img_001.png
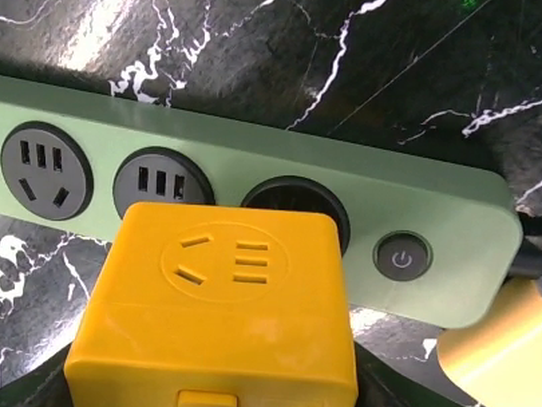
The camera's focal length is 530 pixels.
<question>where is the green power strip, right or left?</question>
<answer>Left</answer>
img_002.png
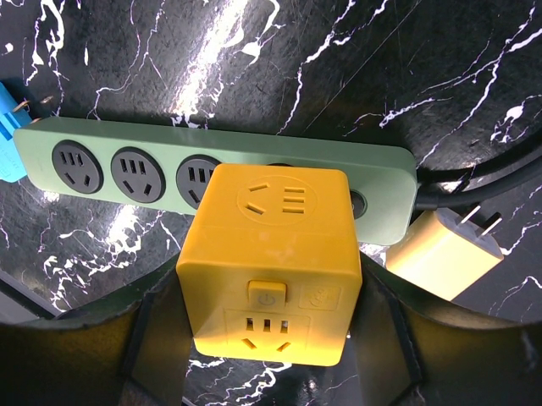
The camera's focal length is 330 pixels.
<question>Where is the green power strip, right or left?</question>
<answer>Right</answer>
